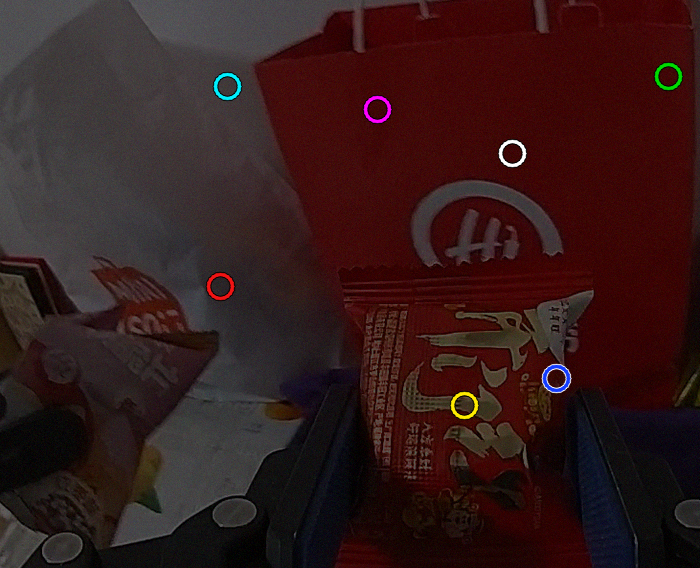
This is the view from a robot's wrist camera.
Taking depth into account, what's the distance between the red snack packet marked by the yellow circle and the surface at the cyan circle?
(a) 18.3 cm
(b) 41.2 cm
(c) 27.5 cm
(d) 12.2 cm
b
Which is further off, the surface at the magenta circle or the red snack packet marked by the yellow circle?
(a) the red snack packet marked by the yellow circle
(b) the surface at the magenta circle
b
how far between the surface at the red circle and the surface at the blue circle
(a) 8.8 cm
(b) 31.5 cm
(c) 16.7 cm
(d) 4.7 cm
b
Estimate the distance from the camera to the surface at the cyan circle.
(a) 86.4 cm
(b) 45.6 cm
b
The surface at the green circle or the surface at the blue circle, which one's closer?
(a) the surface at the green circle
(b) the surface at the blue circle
b
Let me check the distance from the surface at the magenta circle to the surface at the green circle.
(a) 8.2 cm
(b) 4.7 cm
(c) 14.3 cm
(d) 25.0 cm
c
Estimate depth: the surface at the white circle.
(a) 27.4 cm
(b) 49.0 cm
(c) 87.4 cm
a
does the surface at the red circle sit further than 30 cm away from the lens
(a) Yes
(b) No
a
